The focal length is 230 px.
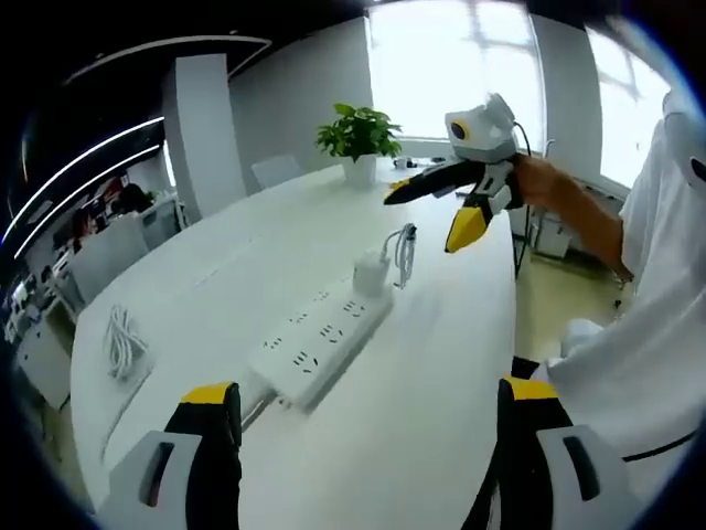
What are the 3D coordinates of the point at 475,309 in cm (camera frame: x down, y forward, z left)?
(4.6, 28.5, -15.2)

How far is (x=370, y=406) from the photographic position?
7.74 inches

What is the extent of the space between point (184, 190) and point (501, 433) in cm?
314.0

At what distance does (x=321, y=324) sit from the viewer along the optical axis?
0.262 metres

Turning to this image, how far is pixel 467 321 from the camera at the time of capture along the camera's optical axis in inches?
10.66

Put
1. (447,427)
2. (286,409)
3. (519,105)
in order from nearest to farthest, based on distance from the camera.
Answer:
(447,427) < (286,409) < (519,105)

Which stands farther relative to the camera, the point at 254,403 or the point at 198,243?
the point at 198,243

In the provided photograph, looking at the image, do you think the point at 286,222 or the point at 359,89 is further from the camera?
the point at 359,89

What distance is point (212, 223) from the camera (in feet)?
2.566

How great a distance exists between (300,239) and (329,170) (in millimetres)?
1042

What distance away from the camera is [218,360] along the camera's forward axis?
249mm

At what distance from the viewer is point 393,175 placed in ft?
3.505

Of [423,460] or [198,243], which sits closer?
[423,460]

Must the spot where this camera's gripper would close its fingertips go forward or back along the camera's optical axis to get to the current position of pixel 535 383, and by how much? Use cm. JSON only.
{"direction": "back", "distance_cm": 4.7}

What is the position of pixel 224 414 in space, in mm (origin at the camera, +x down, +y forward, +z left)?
(53, 65, 53)

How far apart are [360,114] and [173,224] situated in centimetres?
159.7

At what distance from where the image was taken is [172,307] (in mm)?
350

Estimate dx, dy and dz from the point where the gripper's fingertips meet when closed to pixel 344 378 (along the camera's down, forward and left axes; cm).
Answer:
(5.7, 10.2, 1.6)

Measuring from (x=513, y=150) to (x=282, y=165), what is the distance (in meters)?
1.586

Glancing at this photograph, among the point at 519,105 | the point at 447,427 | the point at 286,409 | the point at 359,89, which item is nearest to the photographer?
the point at 447,427

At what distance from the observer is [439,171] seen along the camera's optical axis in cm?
27.1

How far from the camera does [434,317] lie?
285mm

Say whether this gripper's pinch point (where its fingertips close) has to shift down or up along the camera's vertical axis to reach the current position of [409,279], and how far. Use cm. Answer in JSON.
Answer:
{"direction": "up", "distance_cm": 4.3}

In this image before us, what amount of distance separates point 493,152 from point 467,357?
0.235 meters

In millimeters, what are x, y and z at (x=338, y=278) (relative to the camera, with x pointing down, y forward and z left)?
(6, 377, 40)

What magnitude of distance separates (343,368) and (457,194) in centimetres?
69.8

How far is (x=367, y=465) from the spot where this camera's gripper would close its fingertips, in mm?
112
